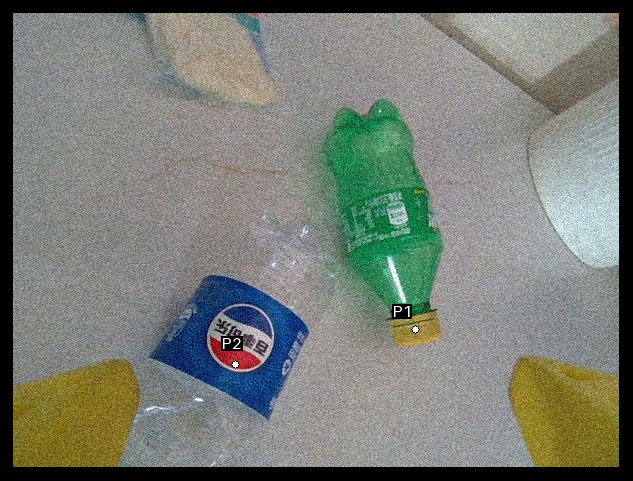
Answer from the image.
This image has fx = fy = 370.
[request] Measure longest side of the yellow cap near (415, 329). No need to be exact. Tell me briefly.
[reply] Somewhere around 0.03 meters.
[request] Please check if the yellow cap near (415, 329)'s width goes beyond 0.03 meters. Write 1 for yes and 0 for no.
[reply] 0
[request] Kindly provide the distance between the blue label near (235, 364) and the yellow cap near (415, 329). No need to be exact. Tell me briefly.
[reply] It comes to 0.12 meters.
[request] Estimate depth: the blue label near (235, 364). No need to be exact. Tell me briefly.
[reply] Approximately 0.14 meters.
